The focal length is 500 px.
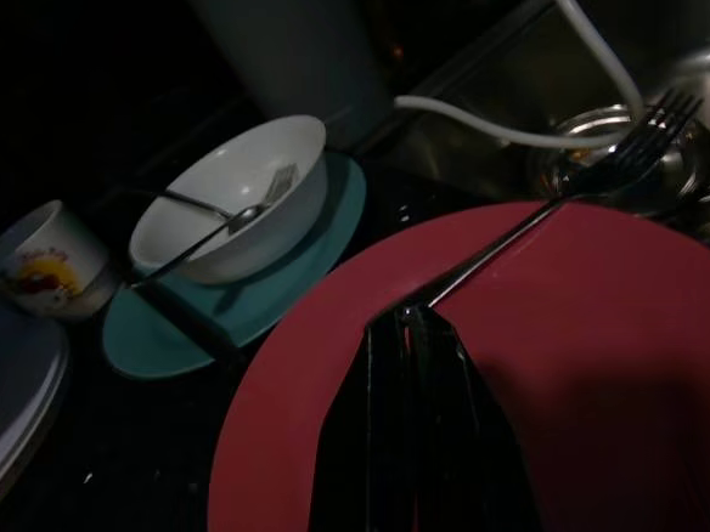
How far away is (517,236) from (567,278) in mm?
32

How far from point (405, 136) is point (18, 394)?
0.37 metres

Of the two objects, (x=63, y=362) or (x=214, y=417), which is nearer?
(x=214, y=417)

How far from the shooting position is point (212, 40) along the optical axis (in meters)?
0.38

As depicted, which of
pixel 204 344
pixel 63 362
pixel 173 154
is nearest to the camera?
pixel 204 344

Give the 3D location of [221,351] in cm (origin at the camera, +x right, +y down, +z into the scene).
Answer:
(-7.1, 4.6, 26.3)

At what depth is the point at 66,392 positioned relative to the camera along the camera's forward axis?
352mm

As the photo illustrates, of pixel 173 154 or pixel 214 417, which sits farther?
pixel 173 154

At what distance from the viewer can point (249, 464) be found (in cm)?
21.3

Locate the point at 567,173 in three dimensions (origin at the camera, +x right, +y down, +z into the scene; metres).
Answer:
(0.230, -0.101, 0.524)

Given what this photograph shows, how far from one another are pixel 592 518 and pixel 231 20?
1.191 feet

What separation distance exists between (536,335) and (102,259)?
36.5 centimetres

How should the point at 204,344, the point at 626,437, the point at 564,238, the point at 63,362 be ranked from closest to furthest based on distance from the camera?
the point at 626,437 < the point at 564,238 < the point at 204,344 < the point at 63,362

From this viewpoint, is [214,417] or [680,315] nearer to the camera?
[680,315]

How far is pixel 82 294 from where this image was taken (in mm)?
408

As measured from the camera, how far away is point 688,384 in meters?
0.16

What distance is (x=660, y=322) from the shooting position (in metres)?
0.18

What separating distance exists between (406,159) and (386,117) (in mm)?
45

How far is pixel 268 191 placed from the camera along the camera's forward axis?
38.4cm

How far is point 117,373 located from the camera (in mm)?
341

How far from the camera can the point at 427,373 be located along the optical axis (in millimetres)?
79

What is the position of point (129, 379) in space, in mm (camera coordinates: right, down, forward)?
(-151, 76, 329)

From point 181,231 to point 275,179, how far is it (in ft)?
0.26
